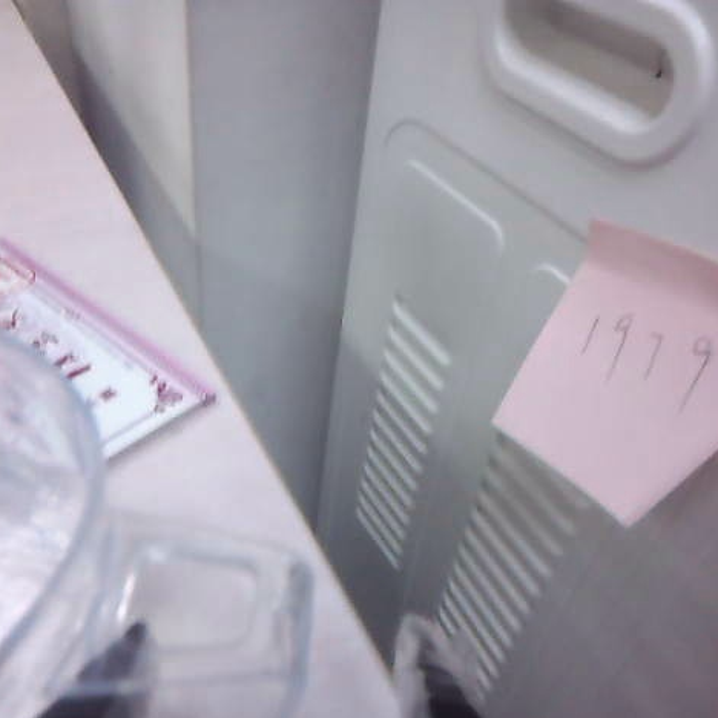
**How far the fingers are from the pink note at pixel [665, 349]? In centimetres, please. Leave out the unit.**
14.5

